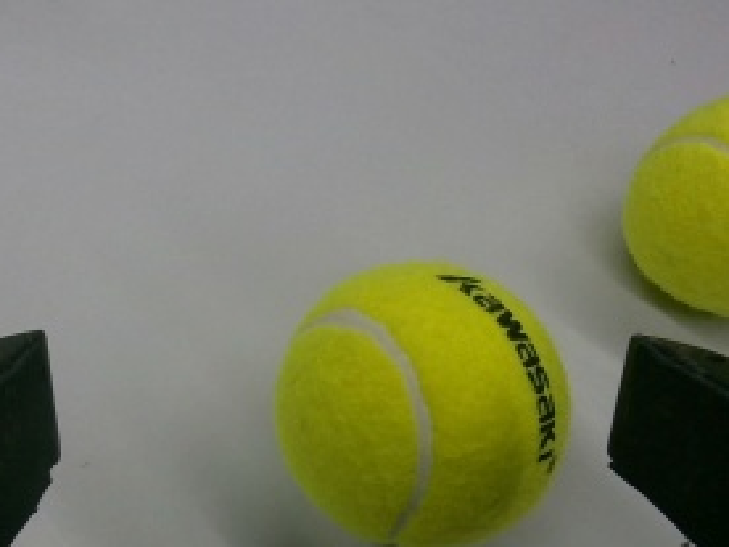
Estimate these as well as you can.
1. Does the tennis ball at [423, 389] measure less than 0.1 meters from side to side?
Yes
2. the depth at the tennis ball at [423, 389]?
0.107 meters
